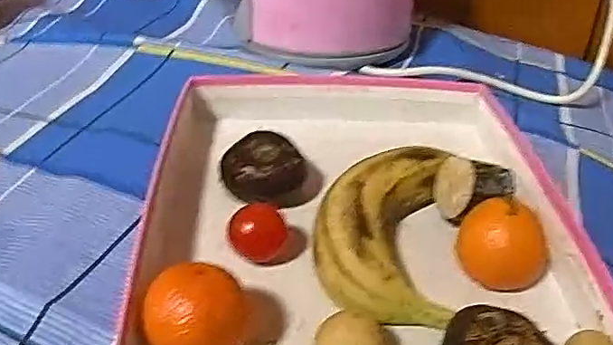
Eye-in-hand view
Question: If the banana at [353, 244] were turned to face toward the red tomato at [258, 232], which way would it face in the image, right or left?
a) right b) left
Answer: b) left

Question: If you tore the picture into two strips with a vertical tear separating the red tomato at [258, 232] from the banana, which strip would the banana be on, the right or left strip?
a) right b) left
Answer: a) right

